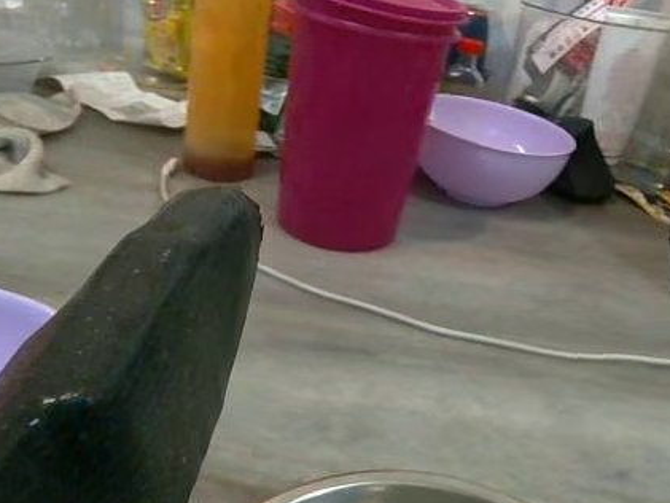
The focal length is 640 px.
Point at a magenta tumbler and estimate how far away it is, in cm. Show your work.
Pixel: (373, 37)
Edge pixels: (291, 93), (421, 133)
Apparent span = sqrt((421 - 291)^2 + (133 - 93)^2) = 136 px
Real span: about 8.2 cm
Depth = focal length * real span / apparent span = 640 * 8.2 / 136 = 38.6 cm
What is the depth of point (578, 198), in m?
0.559
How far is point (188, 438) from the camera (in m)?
0.074
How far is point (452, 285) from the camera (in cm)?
39.3
